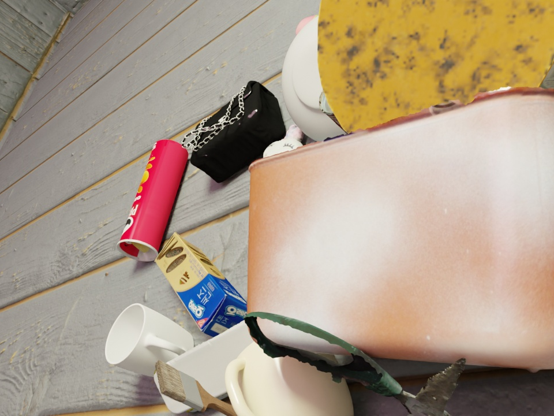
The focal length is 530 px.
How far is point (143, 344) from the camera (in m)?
0.647
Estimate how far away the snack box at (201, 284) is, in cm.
72.2
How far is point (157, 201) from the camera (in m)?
0.909
